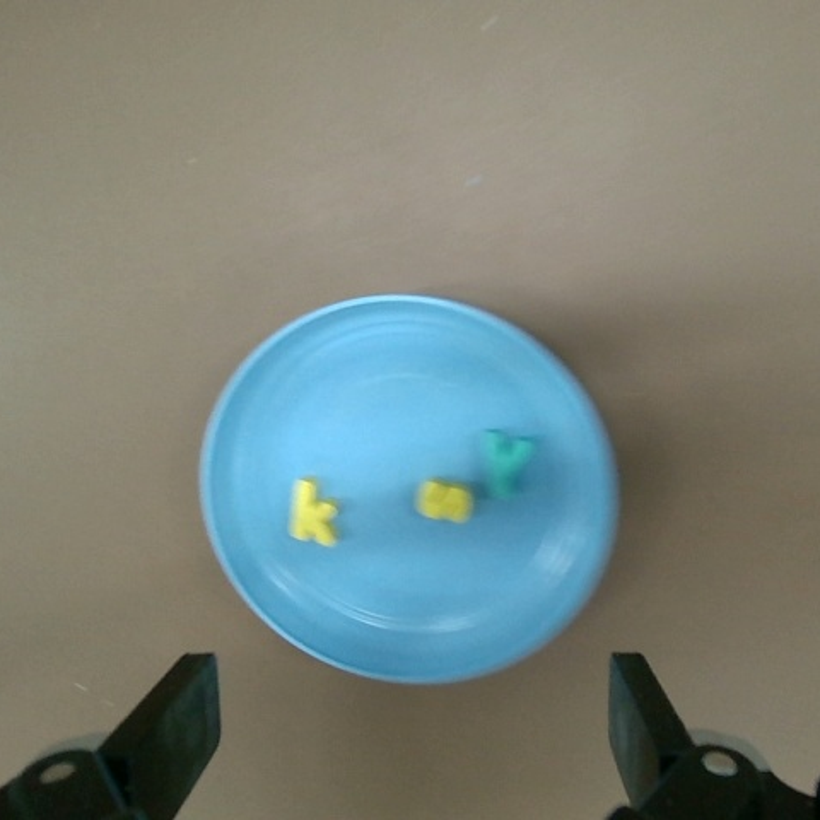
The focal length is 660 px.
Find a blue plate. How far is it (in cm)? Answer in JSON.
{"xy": [371, 400], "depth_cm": 32.8}
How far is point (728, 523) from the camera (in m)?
0.340
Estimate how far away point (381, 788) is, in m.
0.388
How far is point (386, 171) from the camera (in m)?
0.307
